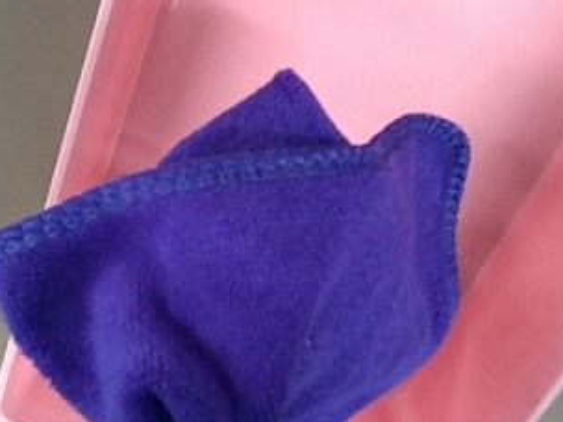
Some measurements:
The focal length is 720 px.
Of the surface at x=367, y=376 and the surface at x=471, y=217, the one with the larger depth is the surface at x=471, y=217.
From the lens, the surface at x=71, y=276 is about 14 cm away.
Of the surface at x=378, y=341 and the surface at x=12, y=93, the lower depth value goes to the surface at x=378, y=341.
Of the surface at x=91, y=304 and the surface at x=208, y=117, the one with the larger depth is the surface at x=208, y=117.
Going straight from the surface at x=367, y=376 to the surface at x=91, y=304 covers 6 cm.
